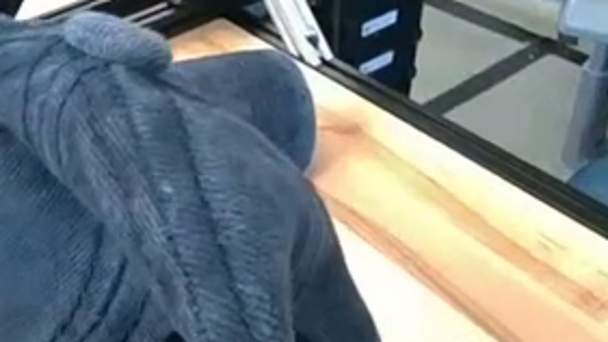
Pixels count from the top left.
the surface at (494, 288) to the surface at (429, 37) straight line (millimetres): 1938
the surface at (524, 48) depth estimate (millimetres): 2174
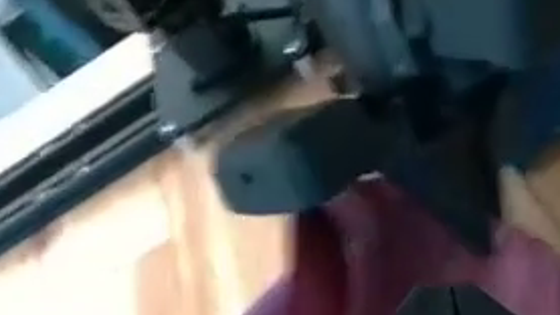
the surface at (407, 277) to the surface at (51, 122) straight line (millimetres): 442
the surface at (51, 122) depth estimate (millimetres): 645
